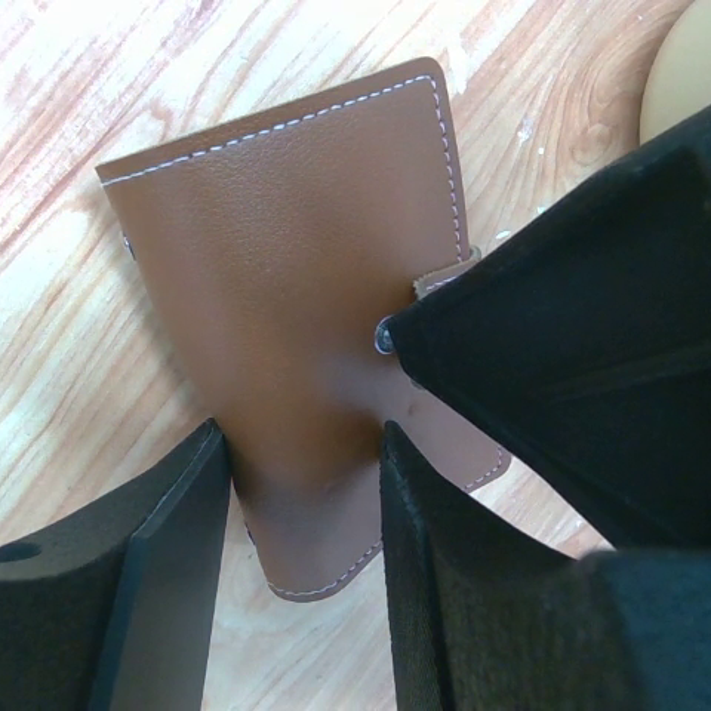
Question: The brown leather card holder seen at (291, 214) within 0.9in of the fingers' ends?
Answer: No

